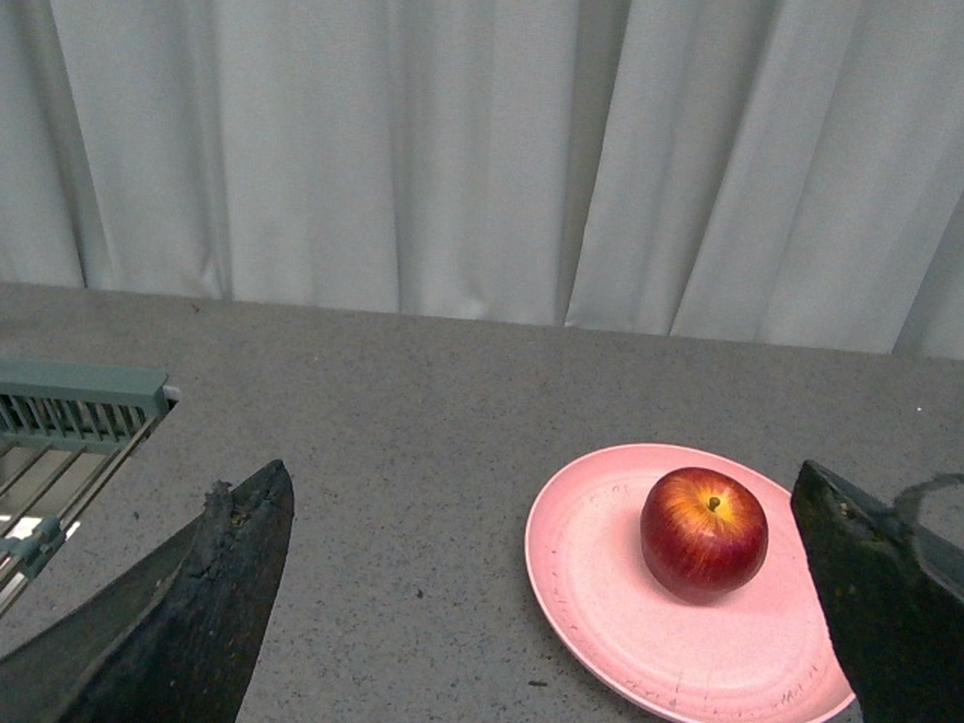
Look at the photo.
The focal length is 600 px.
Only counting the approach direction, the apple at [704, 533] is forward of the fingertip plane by 191 mm.
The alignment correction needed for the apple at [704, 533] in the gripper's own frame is 128 mm to the right and 206 mm down.
